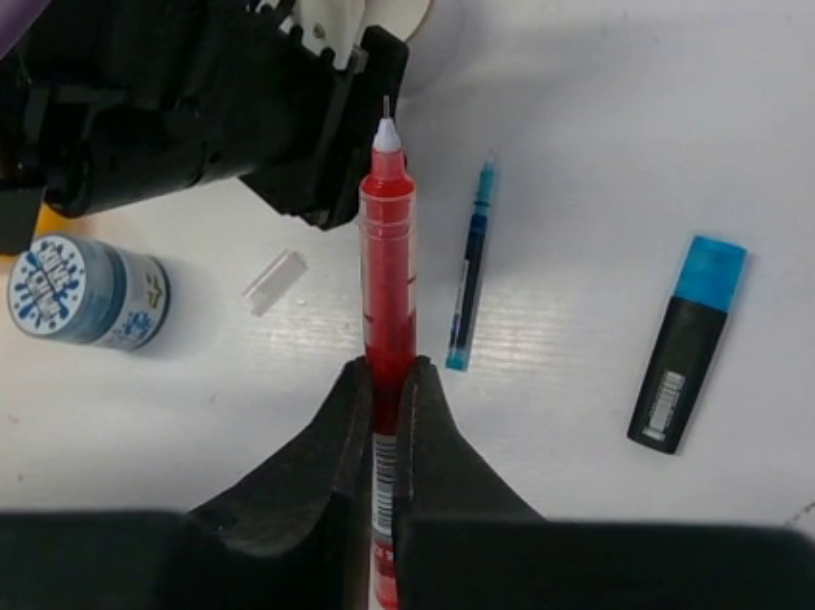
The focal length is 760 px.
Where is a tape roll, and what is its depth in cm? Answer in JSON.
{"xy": [89, 292], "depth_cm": 42.2}
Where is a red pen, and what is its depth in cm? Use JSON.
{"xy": [390, 240], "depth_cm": 12.7}
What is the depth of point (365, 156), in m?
0.352
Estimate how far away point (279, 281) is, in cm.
45.7
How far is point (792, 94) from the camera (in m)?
0.370
